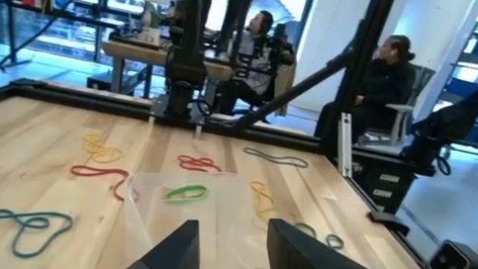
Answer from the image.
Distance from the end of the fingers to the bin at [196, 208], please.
0.342 meters
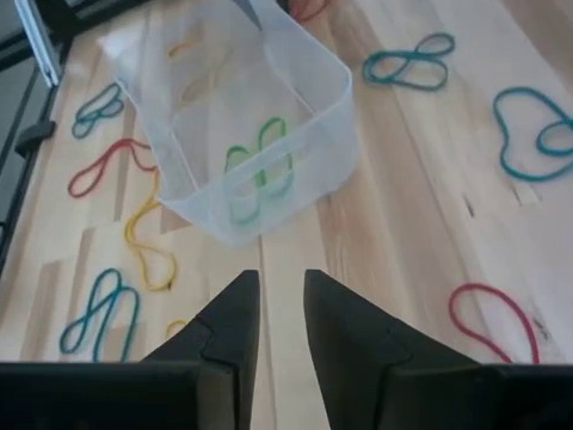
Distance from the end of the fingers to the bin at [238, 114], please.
0.281 meters
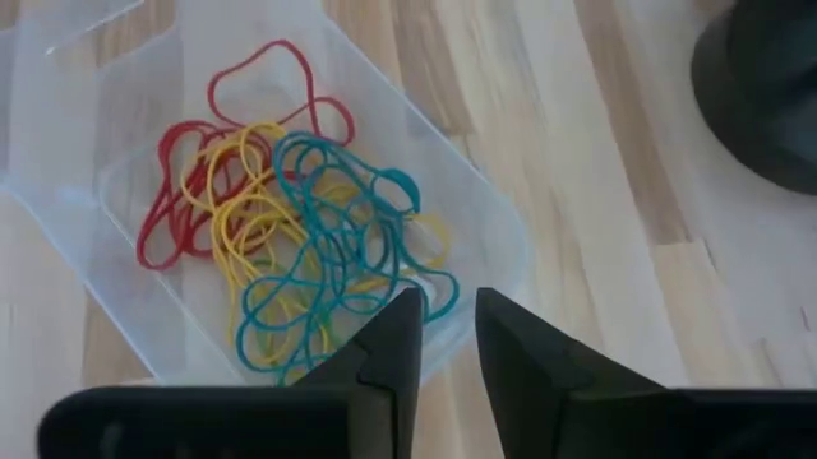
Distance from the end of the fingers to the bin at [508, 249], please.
0.136 meters
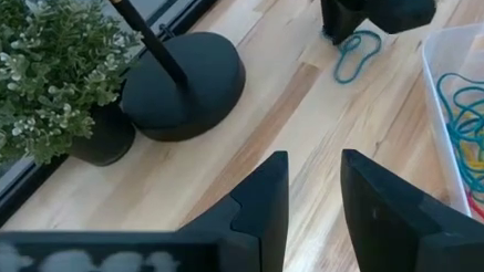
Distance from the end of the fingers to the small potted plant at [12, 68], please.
0.251 meters
